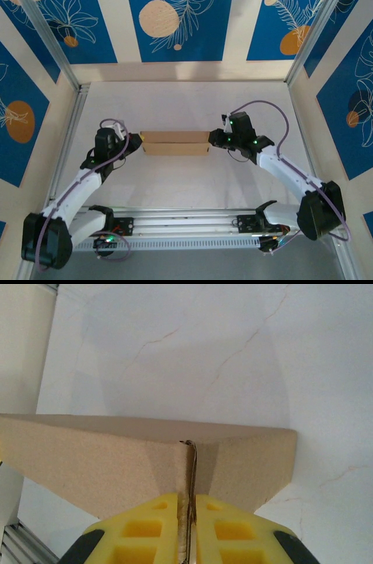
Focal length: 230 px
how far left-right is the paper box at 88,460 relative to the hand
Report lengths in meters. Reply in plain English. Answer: 0.059 m left, roughly.
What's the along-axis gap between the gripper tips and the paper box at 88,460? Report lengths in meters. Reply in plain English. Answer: Roughly 0.042 m ahead of the tips.
